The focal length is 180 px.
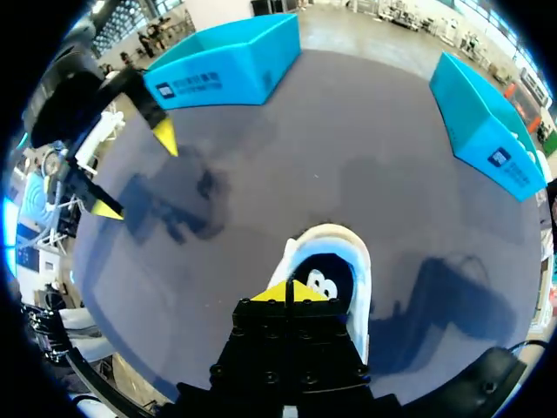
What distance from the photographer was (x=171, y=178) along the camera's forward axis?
28.5cm

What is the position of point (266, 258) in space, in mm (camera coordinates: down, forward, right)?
(56, 229, -31)

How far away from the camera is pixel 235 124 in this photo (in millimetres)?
306

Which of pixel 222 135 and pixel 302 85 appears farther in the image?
pixel 302 85

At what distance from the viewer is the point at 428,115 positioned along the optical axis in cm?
28.5

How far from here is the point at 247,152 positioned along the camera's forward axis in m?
0.282

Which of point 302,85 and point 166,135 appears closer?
point 166,135

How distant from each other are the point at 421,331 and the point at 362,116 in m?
0.376

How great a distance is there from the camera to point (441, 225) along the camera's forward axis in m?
0.218

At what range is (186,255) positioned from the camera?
0.238 m

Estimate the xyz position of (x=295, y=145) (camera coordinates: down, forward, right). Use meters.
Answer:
(-0.108, 0.277, 0.007)

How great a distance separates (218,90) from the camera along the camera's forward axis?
0.947ft

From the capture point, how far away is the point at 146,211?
0.271 meters

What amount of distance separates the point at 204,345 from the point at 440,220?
0.408 m

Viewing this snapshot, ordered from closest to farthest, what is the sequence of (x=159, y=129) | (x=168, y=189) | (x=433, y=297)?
(x=159, y=129), (x=433, y=297), (x=168, y=189)

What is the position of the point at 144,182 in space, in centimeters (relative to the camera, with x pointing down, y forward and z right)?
(-6.8, 29.4, -31.4)

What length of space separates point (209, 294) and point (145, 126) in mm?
500

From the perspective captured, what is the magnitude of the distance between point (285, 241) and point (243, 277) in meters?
0.074

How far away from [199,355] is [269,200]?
0.264m

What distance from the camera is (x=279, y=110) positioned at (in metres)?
0.307

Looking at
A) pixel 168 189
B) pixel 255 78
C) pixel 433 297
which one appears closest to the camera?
pixel 433 297

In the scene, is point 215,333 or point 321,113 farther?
point 321,113

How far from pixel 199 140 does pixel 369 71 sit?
45.0 centimetres
